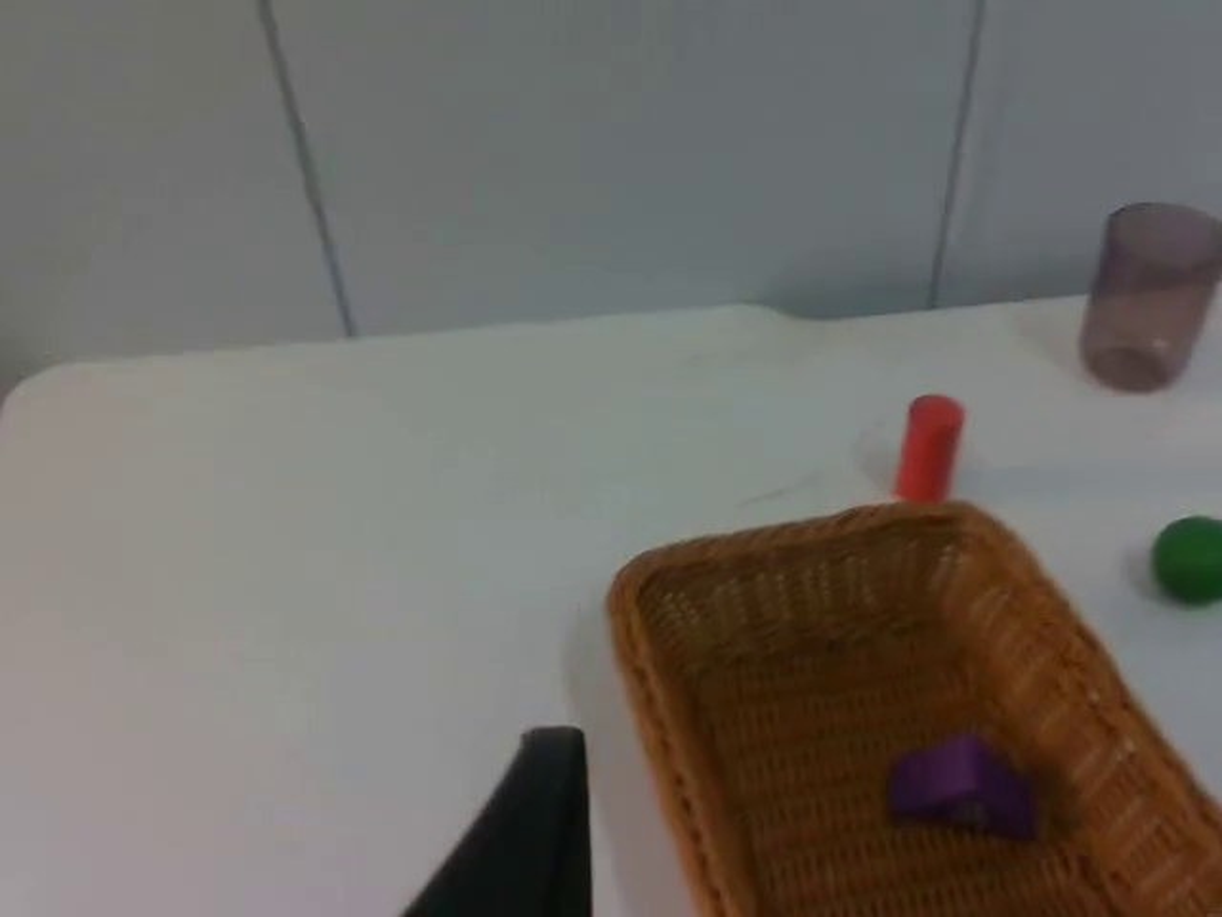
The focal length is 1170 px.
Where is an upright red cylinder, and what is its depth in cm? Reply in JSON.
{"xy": [930, 446], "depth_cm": 63.8}
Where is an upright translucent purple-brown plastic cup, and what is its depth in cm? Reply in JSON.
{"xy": [1152, 298], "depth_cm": 68.5}
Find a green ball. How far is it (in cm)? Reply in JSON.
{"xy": [1188, 558], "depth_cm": 58.8}
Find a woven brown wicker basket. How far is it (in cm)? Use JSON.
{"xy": [802, 547], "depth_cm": 56.4}
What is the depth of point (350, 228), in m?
0.768
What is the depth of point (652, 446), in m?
0.716
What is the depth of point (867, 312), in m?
0.849
